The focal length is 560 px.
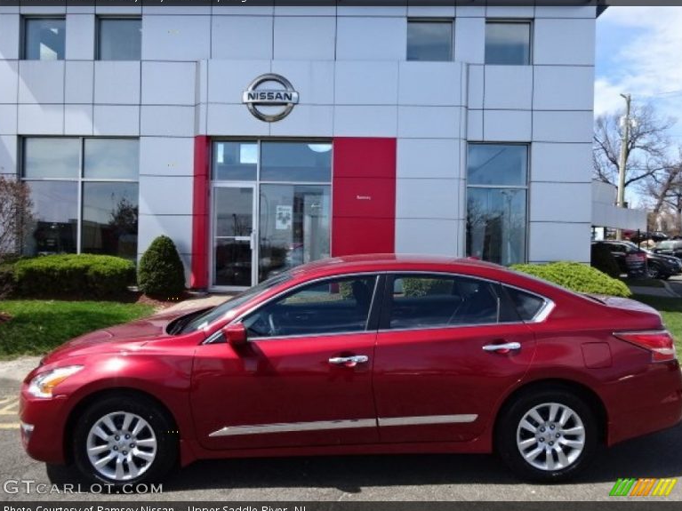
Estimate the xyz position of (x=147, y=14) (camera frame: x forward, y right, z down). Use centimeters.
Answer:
(1213, -421, -523)

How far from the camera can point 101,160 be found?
12508 millimetres

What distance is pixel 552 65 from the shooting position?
38.8 ft

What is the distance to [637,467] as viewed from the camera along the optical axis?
4.07 m

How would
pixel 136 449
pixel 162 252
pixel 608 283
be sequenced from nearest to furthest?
pixel 136 449
pixel 608 283
pixel 162 252

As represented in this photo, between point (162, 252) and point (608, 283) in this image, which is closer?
point (608, 283)

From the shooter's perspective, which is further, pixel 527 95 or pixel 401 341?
pixel 527 95

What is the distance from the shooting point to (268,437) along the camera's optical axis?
367cm

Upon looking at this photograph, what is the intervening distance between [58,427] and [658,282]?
20650mm

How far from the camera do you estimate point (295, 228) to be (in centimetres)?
1208

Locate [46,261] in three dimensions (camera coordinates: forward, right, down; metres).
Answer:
(11.12, -5.84, 0.12)

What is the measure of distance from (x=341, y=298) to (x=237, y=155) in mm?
8653

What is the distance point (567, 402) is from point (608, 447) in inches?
27.3

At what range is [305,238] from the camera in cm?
1208

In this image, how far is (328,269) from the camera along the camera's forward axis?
4044 millimetres

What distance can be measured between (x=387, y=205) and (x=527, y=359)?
8.21 metres

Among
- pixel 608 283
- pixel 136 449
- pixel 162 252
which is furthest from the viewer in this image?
pixel 162 252

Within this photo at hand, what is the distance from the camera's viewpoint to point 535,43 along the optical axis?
11.9 metres

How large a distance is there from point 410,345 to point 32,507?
2589 millimetres

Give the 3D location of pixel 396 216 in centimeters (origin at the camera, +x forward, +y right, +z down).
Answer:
(1174, 116, -82)

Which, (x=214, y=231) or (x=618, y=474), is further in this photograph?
(x=214, y=231)

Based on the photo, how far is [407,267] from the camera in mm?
4031

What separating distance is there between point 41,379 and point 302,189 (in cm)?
867
